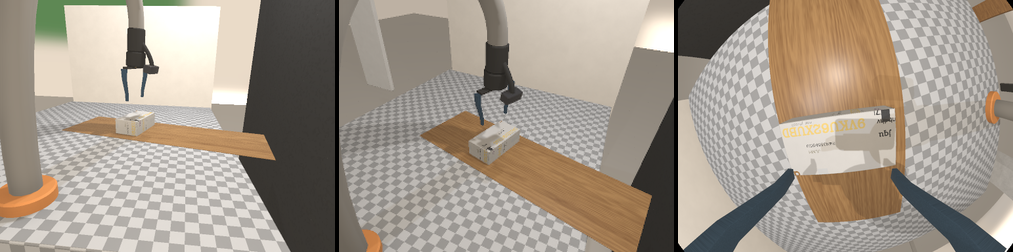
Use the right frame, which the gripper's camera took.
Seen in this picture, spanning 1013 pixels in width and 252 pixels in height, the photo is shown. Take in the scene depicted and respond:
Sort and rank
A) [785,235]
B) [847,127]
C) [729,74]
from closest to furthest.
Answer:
[847,127] → [729,74] → [785,235]

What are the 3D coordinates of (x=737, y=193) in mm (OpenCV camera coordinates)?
(-342, 212, 256)

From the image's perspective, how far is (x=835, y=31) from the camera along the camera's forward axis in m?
0.16

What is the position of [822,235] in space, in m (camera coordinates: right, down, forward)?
(-0.068, 0.326, 0.279)

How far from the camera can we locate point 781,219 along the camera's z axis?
26.7 centimetres

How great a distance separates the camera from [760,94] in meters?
0.19

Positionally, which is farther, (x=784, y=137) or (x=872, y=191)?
(x=872, y=191)

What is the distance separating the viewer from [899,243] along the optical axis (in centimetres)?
30.3

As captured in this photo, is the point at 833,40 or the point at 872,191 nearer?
the point at 833,40

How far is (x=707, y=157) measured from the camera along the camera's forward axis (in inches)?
9.11

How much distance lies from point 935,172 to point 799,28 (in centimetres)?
39.1

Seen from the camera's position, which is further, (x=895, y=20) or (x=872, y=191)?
(x=872, y=191)

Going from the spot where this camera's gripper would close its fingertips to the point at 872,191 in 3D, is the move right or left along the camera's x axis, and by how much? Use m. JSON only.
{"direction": "right", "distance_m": 0.057}

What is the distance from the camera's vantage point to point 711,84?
0.18 m

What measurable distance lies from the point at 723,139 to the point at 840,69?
1.051 feet

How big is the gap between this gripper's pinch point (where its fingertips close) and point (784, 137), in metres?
0.10

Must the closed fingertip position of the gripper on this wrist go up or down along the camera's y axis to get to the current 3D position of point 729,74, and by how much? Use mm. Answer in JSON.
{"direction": "up", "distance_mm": 152}

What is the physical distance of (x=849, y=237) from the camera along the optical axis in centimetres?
27.9

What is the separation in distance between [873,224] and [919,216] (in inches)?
5.54

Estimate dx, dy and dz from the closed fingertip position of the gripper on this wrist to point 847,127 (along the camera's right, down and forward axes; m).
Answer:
(0.004, -0.039, 0.052)

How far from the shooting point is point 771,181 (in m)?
0.23

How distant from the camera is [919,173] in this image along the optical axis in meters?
0.22

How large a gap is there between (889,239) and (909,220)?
4.94 inches

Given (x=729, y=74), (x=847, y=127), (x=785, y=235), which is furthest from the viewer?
(x=785, y=235)

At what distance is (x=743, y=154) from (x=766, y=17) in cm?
29.6

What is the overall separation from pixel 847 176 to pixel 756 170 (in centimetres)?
20.5

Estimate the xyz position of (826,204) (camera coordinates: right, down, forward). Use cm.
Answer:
(-4.2, 17.2, 24.1)
